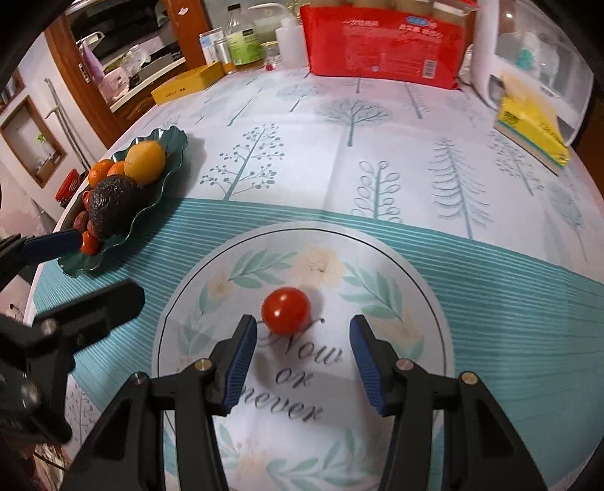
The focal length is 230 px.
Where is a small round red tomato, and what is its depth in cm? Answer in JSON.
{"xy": [286, 309], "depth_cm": 11.8}
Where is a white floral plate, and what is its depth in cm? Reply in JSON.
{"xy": [302, 426], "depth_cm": 10.6}
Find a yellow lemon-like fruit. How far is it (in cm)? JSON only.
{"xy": [145, 159], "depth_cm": 19.0}
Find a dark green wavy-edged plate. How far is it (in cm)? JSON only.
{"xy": [173, 138], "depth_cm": 23.6}
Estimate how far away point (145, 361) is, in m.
0.132
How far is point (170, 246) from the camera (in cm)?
17.7
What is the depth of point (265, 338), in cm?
13.3
